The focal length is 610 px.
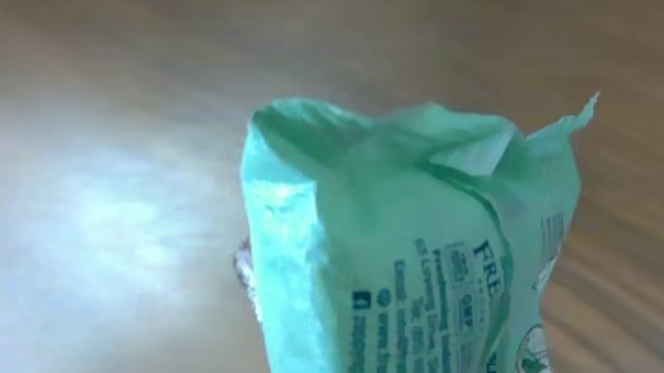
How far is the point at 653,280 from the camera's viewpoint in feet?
0.504

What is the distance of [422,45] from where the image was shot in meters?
0.179

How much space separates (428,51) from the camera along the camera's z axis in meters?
0.178

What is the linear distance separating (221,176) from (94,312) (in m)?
0.109

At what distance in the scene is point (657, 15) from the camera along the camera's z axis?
144 mm

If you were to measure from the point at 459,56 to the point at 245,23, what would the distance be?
0.265 ft

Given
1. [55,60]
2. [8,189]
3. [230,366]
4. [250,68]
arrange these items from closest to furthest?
[250,68] → [230,366] → [55,60] → [8,189]

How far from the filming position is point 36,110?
0.943 feet

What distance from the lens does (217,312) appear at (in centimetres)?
24.2

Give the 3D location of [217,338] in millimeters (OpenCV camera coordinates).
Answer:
(-46, 61, 244)

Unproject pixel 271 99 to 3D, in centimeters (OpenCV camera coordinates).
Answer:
(-2.1, -3.0, 21.2)

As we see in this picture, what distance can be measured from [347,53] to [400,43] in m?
0.019

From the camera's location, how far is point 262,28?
210mm

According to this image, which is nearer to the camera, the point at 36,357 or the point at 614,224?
the point at 614,224

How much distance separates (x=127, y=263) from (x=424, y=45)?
0.540 feet

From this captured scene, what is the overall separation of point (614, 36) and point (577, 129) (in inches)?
0.99

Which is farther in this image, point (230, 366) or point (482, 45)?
point (230, 366)

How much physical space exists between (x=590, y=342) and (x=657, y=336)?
1.7 centimetres

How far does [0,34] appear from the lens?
294 millimetres

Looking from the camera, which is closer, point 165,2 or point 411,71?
point 411,71

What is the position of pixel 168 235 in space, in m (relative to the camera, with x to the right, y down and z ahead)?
(-0.066, 0.020, 0.250)

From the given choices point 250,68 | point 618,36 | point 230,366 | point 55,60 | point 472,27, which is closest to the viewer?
point 618,36

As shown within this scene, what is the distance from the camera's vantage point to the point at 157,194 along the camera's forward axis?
0.821ft
